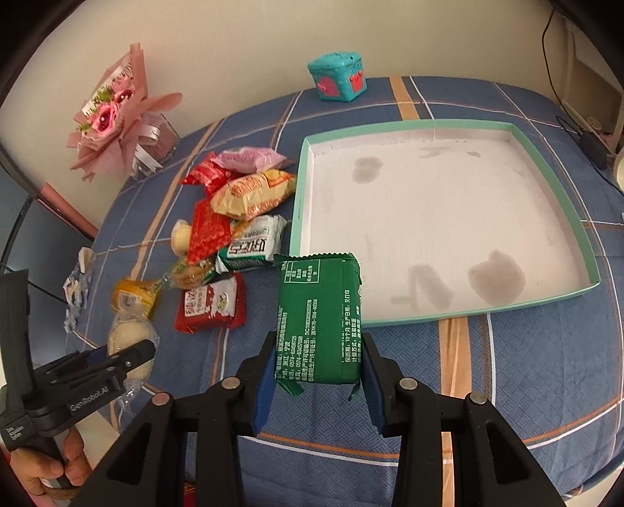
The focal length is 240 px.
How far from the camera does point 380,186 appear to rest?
0.233 m

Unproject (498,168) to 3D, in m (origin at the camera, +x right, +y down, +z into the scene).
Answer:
(0.211, -0.122, 0.197)

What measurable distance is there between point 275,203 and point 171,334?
0.194m

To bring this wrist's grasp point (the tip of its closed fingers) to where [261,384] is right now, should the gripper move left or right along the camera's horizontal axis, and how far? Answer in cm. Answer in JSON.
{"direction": "left", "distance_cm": 2.1}

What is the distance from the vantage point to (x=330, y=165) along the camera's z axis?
10.48 inches

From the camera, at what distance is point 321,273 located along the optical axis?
0.121 m

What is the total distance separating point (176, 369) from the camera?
0.216 meters

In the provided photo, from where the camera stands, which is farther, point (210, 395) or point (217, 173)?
point (217, 173)

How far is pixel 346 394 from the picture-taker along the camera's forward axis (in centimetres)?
16.3

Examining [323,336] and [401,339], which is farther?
[401,339]

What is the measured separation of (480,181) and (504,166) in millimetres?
55

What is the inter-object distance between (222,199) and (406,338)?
0.215 m

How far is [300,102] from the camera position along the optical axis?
1.233ft

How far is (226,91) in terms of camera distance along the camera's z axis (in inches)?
16.92

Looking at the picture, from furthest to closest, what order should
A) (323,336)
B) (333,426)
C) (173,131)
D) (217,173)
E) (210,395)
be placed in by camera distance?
1. (173,131)
2. (217,173)
3. (333,426)
4. (323,336)
5. (210,395)

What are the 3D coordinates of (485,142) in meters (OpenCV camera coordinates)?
(0.219, -0.170, 0.217)

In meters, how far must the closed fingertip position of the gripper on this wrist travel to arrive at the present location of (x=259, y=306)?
0.104

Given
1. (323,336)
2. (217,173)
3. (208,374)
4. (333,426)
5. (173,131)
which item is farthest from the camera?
(173,131)

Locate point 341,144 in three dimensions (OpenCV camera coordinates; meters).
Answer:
(0.032, -0.161, 0.267)

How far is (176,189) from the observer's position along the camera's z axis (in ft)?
1.235

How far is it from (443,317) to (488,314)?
1.63 inches

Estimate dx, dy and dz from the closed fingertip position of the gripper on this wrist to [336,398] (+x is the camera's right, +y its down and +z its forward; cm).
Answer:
(1.4, 5.8, 3.4)

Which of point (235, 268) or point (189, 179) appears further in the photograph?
point (189, 179)

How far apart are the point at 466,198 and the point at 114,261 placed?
589 millimetres

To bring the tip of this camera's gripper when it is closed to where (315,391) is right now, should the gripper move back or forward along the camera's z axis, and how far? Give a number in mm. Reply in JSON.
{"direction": "forward", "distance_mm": 41}

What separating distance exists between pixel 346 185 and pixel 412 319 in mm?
160

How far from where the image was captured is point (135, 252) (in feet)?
1.118
